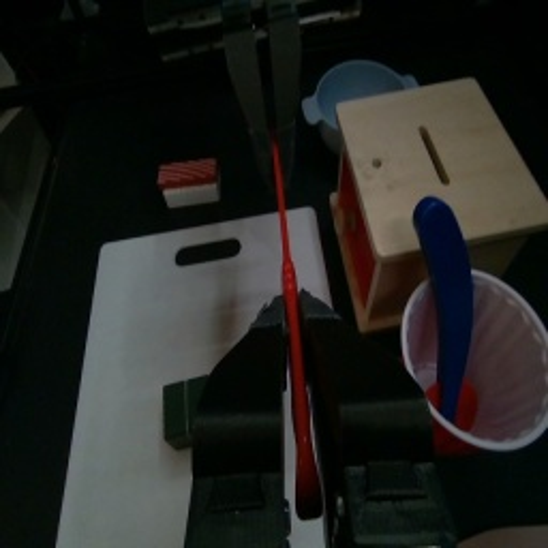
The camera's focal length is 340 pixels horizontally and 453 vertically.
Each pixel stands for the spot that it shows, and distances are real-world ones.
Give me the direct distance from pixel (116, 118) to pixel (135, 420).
roughly 34.3 centimeters
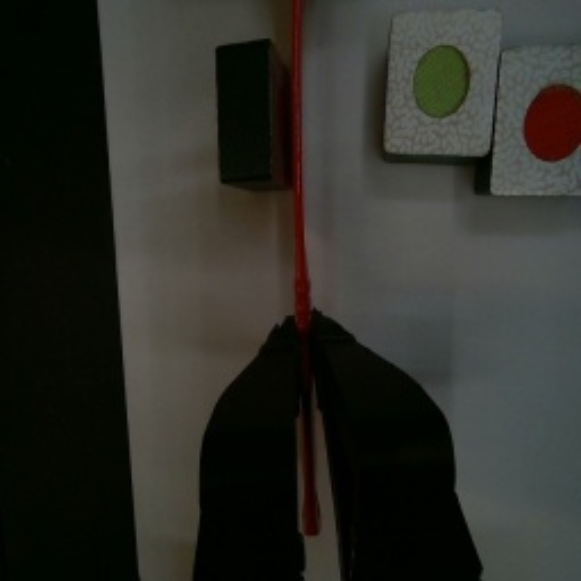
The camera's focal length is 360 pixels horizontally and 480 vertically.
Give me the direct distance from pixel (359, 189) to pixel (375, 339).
roughly 4.9 centimeters
